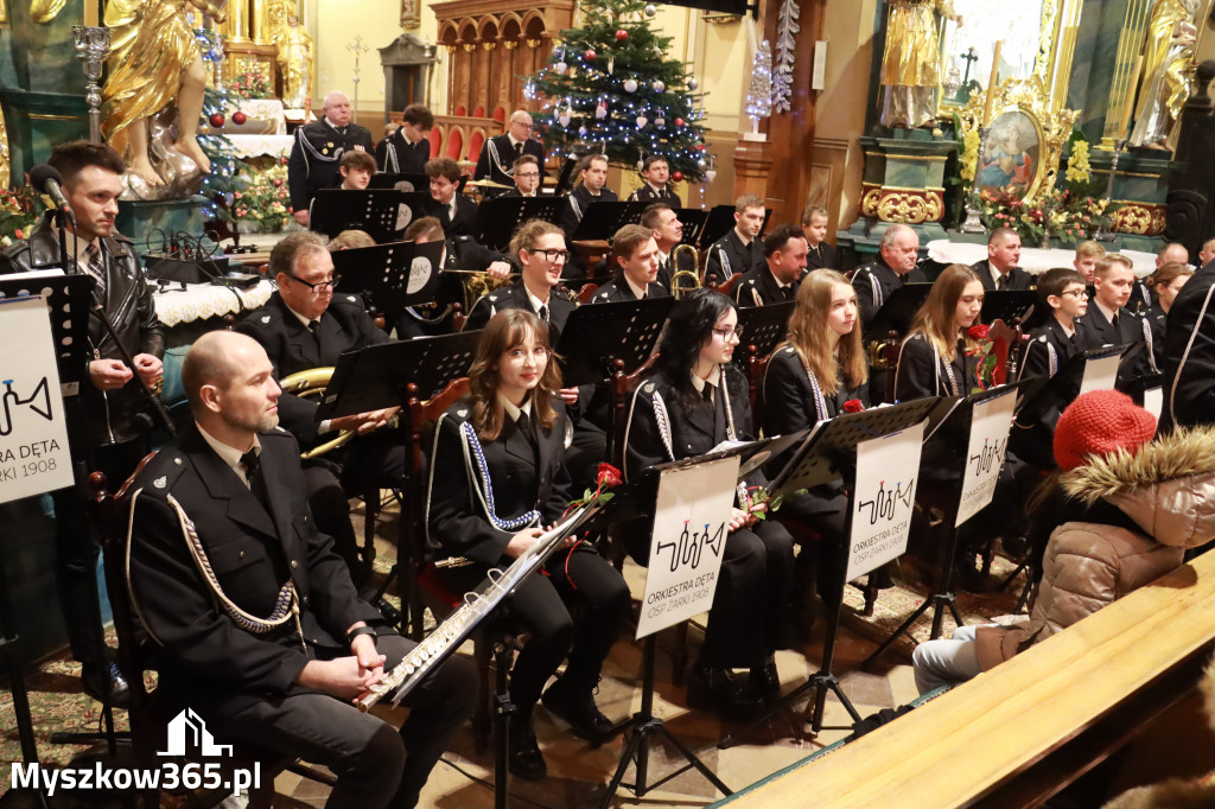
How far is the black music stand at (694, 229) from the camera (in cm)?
804.7
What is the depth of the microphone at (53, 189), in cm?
307.4
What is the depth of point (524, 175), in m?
7.953
